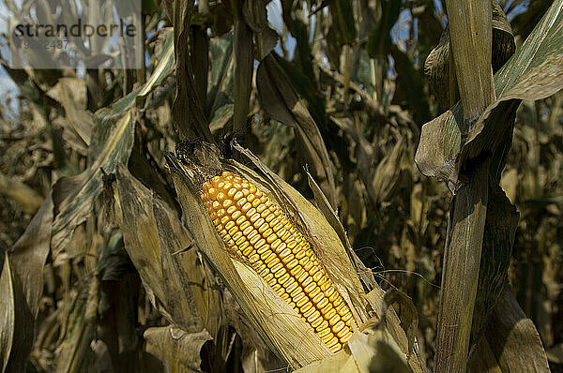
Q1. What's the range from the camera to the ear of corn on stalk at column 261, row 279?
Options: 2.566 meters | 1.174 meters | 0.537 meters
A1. 0.537 meters

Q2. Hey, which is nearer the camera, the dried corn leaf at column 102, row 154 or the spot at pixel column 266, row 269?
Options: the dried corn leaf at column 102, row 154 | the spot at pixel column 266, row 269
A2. the spot at pixel column 266, row 269

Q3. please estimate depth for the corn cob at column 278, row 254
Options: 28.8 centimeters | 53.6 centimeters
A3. 53.6 centimeters

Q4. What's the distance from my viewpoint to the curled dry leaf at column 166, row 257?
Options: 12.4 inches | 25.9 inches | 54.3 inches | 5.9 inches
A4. 25.9 inches

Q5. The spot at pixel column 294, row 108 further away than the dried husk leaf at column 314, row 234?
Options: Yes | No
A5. Yes

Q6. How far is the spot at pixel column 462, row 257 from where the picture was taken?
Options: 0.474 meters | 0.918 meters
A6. 0.474 meters

